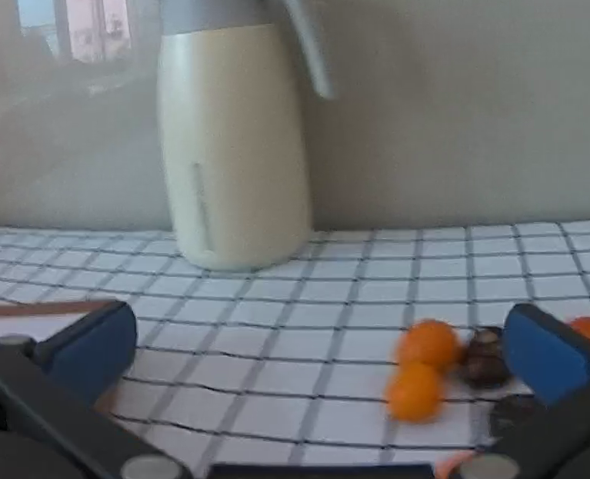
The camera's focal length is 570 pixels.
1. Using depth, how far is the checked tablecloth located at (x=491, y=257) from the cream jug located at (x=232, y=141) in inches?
about 9.8 in
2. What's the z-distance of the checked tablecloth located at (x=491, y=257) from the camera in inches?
about 19.2 in
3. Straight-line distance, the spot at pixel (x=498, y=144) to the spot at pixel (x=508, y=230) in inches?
about 3.4 in
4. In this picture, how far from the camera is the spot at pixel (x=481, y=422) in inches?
about 11.8 in
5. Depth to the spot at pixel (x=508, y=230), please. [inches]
about 21.1 in
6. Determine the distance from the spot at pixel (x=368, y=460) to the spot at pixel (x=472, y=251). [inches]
about 10.7 in
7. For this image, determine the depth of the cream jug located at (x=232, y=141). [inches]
about 19.0 in
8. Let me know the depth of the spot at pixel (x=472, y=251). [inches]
about 19.9 in
